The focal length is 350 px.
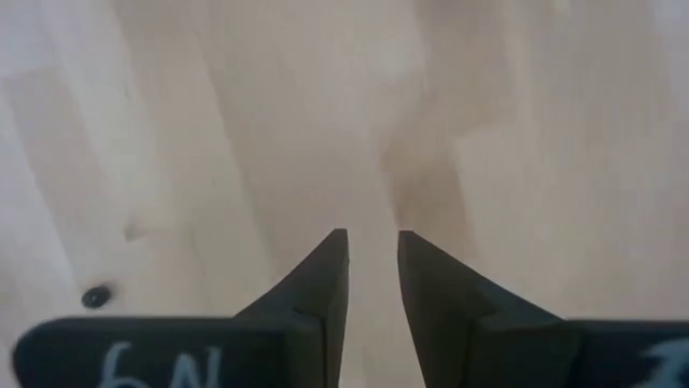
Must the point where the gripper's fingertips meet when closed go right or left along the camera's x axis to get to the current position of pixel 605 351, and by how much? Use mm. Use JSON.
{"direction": "right", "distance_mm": 17}

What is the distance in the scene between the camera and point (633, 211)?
22.6 centimetres

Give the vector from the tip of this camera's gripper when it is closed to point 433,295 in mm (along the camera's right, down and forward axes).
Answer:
(11, 5, -26)

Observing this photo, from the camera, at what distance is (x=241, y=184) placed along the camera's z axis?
0.237m

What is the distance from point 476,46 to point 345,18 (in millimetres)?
83

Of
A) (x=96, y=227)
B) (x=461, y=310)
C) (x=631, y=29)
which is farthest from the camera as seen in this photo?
(x=96, y=227)

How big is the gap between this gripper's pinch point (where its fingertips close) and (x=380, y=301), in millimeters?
146

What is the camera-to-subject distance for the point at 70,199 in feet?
0.805

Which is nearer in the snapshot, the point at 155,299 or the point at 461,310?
the point at 461,310

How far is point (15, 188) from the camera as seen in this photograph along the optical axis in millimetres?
246

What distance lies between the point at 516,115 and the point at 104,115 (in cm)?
27.0

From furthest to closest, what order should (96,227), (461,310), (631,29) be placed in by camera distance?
(96,227) > (631,29) > (461,310)

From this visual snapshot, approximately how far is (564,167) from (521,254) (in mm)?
62

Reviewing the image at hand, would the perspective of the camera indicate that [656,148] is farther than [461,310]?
Yes

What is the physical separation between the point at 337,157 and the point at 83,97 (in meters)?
0.176

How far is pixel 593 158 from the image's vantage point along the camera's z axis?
223mm

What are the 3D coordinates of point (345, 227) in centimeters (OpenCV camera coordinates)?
(0.1, 2.2, 23.8)

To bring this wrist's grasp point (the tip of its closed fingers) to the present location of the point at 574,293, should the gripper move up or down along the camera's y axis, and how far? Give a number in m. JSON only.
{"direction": "down", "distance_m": 0.048}

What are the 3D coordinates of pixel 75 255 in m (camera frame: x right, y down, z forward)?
(-0.192, 0.043, 0.251)

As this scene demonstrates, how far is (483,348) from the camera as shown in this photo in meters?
0.060

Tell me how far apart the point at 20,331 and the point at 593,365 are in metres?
0.358

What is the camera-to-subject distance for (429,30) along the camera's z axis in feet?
0.714

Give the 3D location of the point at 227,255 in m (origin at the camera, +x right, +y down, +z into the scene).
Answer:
(-0.080, 0.042, 0.245)

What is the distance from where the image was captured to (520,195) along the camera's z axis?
9.00 inches

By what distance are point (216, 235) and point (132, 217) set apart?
0.200ft

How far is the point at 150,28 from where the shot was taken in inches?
8.92
